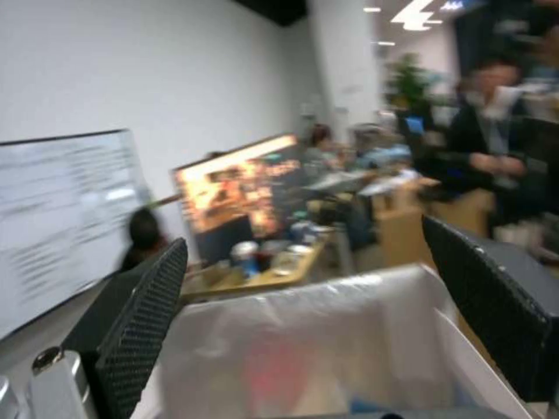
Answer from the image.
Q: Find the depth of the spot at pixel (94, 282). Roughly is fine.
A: ~2.22 m.
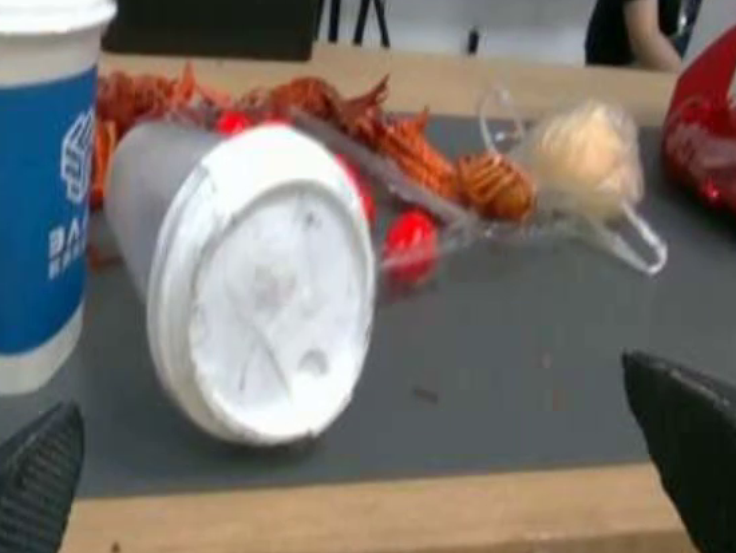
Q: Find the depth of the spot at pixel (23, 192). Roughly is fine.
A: ~0.21 m.
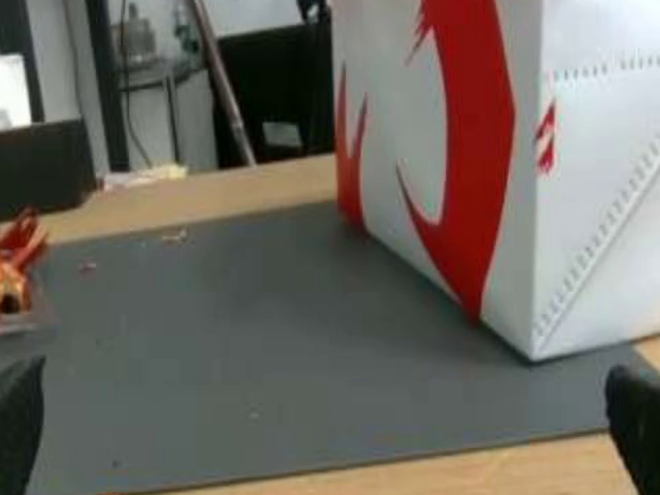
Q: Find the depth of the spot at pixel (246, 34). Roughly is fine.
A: ~2.79 m.
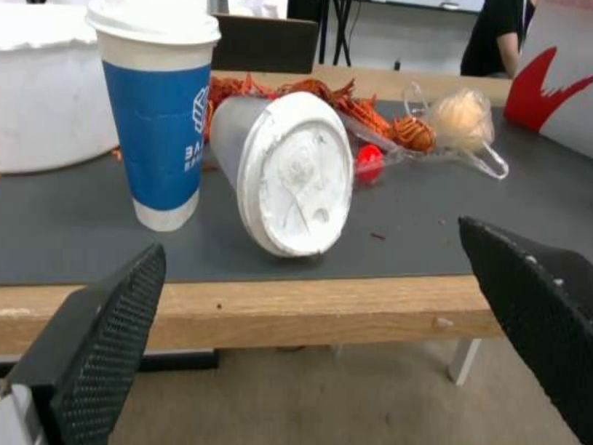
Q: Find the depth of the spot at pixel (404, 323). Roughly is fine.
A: ~0.23 m.
